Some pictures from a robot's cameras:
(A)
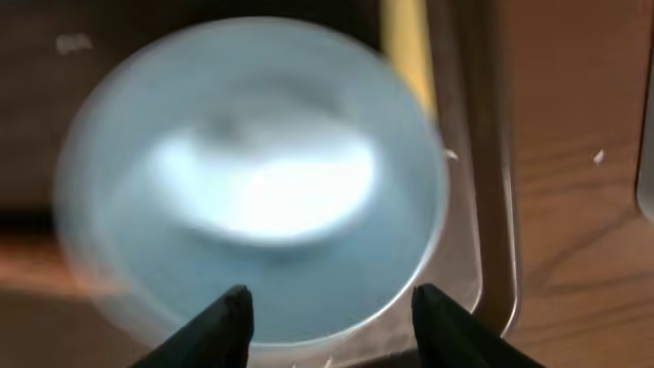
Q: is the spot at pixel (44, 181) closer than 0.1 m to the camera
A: No.
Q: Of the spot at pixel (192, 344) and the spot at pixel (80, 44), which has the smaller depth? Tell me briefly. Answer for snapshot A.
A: Closer: the spot at pixel (192, 344)
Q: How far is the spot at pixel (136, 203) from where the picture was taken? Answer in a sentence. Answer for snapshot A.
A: Its depth is about 0.144 m.
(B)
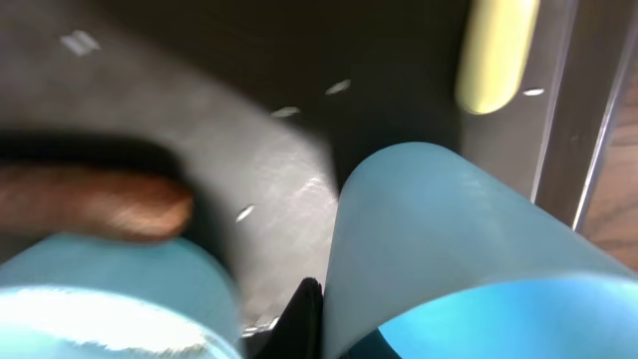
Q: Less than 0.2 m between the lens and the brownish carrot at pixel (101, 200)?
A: Yes.
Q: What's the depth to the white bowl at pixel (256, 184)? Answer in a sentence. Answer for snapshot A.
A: That's 0.154 m.
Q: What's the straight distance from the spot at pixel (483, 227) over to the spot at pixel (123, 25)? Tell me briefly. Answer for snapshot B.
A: Around 0.118 m, point to point.
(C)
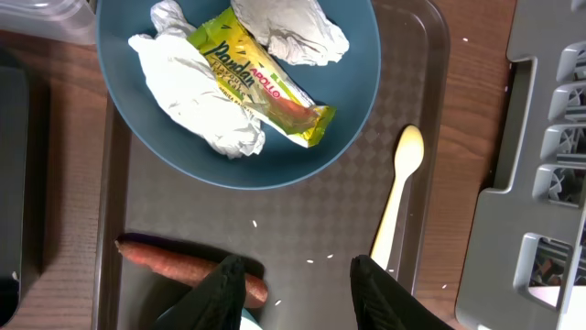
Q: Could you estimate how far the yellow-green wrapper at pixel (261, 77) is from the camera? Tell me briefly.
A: Roughly 0.248 m.
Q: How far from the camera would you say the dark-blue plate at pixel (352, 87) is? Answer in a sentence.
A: I'd say 0.256 m.
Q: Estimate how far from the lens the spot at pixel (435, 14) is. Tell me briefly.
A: About 0.299 m from the camera.
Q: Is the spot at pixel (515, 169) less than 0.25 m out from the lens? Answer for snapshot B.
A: Yes.
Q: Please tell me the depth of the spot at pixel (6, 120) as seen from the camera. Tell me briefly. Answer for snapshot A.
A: Roughly 0.139 m.
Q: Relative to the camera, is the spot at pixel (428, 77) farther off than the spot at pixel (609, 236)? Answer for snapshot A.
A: No.
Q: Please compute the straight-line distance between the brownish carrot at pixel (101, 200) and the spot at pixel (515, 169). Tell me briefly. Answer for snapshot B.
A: Roughly 0.164 m.
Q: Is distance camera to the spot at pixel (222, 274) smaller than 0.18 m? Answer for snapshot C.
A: Yes.
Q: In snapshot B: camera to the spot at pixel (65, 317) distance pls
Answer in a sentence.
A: That's 0.156 m.
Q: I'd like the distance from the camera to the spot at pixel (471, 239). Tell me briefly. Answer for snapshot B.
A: Somewhere near 0.064 m.
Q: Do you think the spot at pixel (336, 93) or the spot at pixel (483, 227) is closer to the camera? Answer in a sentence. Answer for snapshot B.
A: The spot at pixel (483, 227) is the nearer one.
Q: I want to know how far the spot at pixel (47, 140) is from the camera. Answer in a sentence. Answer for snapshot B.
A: It's roughly 0.118 m from the lens.
